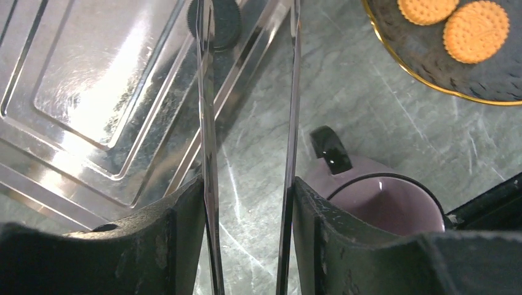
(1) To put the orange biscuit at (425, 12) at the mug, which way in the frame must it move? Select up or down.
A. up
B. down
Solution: B
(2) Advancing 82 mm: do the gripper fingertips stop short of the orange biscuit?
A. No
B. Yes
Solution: B
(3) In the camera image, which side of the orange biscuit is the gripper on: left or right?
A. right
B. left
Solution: B
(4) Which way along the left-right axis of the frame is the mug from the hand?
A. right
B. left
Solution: A
